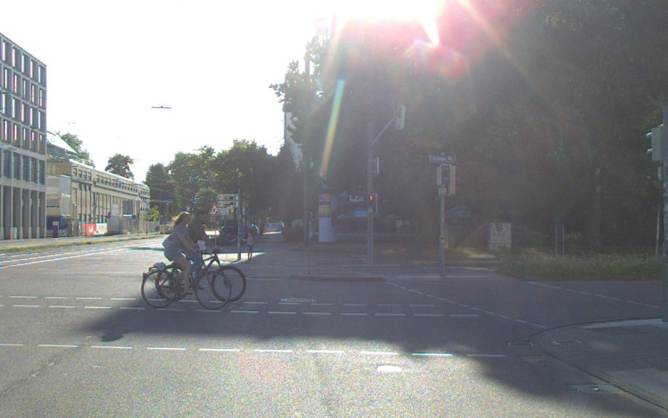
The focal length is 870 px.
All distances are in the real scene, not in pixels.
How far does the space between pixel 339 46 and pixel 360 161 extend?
7974 millimetres

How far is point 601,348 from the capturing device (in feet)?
38.3

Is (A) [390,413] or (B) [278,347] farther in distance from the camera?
(B) [278,347]

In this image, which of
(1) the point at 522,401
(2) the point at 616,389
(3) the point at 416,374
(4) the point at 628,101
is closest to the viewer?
(1) the point at 522,401

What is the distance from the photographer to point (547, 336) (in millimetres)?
13210

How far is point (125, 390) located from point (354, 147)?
135 ft

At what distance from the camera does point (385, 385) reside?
9031 millimetres

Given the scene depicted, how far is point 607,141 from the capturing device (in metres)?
44.5

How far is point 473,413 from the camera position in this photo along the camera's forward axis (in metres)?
7.51

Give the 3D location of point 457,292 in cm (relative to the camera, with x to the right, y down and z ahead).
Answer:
(293, 189, 2074)

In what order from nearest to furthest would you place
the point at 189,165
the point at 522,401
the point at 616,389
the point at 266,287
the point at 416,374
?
the point at 522,401 → the point at 616,389 → the point at 416,374 → the point at 266,287 → the point at 189,165

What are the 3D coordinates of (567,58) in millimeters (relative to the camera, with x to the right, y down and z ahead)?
(14127, -8674, 53253)

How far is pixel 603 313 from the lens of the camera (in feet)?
54.9

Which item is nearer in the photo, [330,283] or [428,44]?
[330,283]

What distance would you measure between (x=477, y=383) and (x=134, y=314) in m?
7.62

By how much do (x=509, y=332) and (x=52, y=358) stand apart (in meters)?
7.14

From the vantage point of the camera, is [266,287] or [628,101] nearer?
[266,287]

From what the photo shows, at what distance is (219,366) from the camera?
990 centimetres

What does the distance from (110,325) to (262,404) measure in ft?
21.1

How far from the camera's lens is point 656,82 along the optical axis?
1746 inches

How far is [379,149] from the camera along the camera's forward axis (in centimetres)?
4503

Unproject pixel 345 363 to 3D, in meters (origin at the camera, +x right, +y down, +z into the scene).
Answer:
(0.13, 1.76, 10.34)

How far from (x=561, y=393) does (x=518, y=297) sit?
11.2 m
